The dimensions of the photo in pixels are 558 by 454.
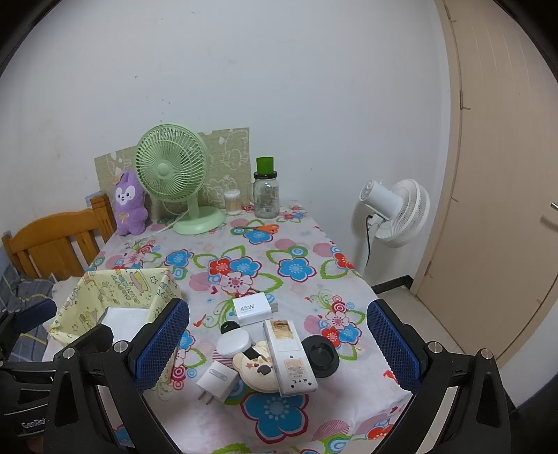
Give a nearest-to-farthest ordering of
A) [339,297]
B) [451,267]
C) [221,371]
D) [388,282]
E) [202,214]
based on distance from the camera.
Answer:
[221,371] → [339,297] → [202,214] → [451,267] → [388,282]

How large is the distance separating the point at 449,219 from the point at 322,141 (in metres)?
0.849

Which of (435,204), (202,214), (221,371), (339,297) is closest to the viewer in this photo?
(221,371)

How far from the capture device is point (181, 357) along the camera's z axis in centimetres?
26.6

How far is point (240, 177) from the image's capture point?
28.68 inches

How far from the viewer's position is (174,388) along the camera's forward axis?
220 mm

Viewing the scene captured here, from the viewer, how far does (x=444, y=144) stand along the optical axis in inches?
32.56

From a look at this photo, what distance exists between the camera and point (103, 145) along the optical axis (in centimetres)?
52.3

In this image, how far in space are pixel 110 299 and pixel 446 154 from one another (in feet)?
4.963

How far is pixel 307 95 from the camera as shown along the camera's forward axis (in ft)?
2.052

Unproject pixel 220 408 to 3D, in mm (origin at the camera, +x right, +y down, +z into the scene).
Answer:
(-72, 214, 203)

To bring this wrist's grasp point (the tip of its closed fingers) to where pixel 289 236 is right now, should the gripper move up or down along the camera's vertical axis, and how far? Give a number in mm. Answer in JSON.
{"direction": "up", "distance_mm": 42}

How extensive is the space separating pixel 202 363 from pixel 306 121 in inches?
29.78

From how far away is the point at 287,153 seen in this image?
72.1cm

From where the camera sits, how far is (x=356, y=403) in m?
0.201

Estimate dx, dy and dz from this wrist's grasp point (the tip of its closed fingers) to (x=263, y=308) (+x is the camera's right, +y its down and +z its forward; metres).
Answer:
(-0.023, 0.072, 0.198)

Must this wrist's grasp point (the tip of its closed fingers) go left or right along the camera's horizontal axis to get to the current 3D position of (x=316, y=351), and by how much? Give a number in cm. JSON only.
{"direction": "right", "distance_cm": 5.4}

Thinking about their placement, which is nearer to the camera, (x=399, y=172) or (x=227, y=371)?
(x=227, y=371)

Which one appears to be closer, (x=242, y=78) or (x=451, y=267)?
(x=242, y=78)

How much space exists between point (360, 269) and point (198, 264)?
0.905 m

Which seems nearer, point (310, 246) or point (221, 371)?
point (221, 371)

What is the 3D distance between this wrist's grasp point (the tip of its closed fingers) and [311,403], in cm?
19.2

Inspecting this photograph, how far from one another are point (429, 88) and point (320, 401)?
125.7 centimetres

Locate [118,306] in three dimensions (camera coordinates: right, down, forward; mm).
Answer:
(-311, 132, 321)

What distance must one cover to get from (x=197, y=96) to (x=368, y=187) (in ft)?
2.215

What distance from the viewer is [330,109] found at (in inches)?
26.20

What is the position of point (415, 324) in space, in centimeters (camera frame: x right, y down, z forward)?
(84.8, 52.3, 104.7)
